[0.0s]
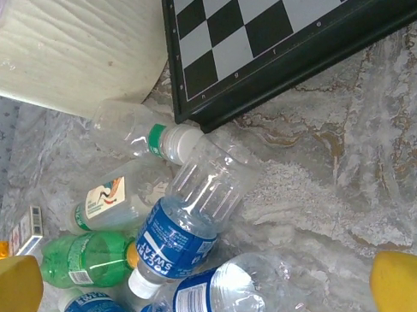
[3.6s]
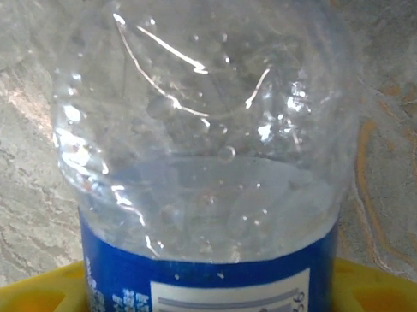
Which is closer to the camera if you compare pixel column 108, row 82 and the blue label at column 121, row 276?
the blue label at column 121, row 276
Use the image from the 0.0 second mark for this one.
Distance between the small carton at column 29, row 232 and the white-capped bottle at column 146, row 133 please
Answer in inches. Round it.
13 inches
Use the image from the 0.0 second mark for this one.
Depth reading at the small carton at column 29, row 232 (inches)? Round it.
22 inches
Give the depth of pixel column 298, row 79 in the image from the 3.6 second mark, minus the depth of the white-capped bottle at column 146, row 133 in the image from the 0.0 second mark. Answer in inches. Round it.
-10 inches
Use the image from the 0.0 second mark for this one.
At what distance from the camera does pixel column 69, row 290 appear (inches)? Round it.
15 inches
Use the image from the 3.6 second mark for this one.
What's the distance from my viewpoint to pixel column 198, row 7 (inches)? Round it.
3 inches
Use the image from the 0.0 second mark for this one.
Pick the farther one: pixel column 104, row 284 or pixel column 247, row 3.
pixel column 104, row 284
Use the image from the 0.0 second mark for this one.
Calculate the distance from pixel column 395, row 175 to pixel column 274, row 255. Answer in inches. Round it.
4 inches
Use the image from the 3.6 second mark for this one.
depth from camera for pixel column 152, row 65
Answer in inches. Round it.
3 inches
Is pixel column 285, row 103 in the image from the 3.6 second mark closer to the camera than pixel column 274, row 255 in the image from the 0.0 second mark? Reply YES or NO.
YES
